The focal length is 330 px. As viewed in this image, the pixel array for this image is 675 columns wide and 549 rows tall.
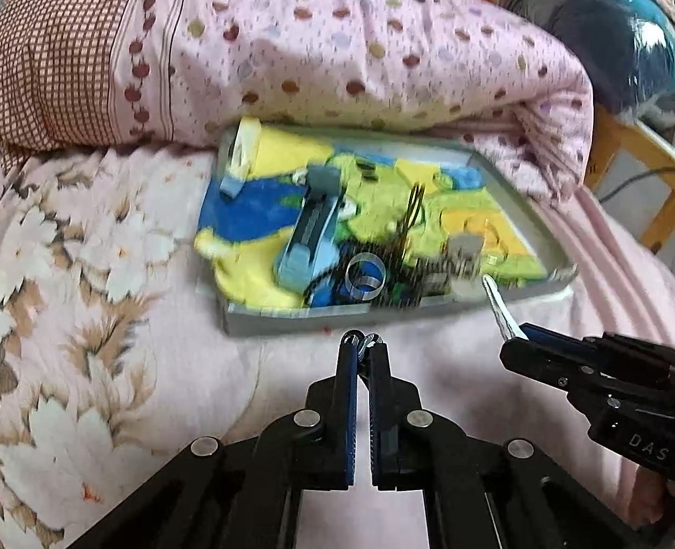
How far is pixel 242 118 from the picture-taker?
0.311 metres

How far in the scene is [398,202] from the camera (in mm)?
341

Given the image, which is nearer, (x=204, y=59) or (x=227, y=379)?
(x=227, y=379)

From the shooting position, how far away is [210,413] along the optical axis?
0.160 m

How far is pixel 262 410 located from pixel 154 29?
0.328m

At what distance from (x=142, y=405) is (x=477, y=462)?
0.169 m

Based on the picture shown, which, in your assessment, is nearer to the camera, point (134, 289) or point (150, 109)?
point (134, 289)

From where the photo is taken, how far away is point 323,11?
26.0 centimetres

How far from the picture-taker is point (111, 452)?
125mm

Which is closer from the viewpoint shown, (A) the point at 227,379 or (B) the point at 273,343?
(A) the point at 227,379

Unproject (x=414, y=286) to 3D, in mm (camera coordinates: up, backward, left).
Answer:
(-9, -228, -54)

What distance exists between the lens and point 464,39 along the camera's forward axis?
284mm

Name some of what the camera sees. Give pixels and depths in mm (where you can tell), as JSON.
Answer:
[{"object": "blue clip", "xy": [309, 235], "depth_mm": 212}, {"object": "folded pink quilt", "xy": [330, 26], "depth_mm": 260}, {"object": "clear ring", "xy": [365, 277]}]

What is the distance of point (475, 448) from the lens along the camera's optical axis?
68mm

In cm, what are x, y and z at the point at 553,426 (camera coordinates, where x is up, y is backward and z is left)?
(-11.6, -19.0, -16.1)

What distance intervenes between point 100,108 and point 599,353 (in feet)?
1.499

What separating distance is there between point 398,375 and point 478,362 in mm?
67

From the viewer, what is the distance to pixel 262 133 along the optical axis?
12.88 inches
